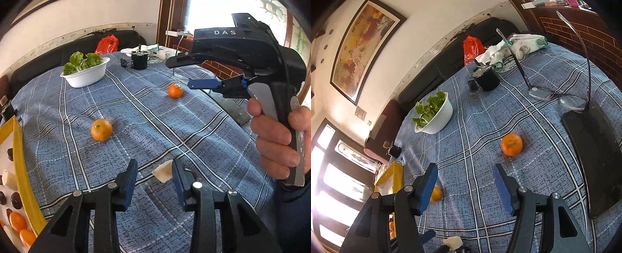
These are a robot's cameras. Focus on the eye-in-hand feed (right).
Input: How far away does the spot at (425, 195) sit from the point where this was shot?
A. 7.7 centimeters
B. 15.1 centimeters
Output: A
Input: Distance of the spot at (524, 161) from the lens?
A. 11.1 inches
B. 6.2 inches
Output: B
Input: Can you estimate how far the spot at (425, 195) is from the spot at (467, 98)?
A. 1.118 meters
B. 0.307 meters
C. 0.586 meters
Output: B
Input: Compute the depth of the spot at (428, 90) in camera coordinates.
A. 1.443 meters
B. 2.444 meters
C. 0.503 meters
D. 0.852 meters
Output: A
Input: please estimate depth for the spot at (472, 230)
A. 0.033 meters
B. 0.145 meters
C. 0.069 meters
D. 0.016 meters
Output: B
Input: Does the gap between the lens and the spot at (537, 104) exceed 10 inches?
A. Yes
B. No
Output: B
